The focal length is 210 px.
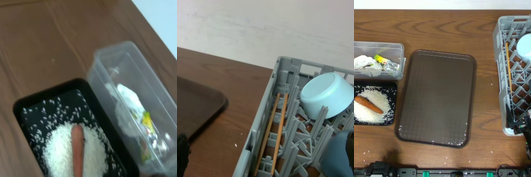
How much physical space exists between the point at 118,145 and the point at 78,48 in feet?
0.964

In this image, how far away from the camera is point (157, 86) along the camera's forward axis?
1.701 feet

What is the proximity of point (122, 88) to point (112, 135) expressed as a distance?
0.443ft

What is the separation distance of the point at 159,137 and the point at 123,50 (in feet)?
0.811

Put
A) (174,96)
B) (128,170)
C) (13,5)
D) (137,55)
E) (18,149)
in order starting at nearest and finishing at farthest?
(18,149) < (128,170) < (137,55) < (13,5) < (174,96)

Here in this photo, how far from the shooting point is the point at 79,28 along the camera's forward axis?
0.640 metres

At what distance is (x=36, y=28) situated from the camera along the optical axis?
58.5cm

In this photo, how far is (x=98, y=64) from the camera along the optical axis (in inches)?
18.69

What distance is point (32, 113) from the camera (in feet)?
1.535

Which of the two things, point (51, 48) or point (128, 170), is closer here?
point (128, 170)

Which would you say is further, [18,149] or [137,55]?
[137,55]

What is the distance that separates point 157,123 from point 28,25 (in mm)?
441

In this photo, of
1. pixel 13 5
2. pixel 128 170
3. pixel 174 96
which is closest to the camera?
pixel 128 170

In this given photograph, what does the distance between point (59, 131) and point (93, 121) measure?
0.292 ft

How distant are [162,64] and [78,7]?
0.333 m

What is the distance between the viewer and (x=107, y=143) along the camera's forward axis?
495 mm

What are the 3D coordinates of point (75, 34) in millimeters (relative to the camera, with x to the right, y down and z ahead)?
(-37, -159, 622)

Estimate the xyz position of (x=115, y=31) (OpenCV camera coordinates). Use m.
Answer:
(0.091, -0.190, 0.690)

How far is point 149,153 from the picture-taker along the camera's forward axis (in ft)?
1.423

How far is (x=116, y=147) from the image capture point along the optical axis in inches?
19.37

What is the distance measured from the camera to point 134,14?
0.766 metres

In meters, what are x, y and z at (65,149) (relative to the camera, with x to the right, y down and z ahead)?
(-0.050, 0.135, 0.454)
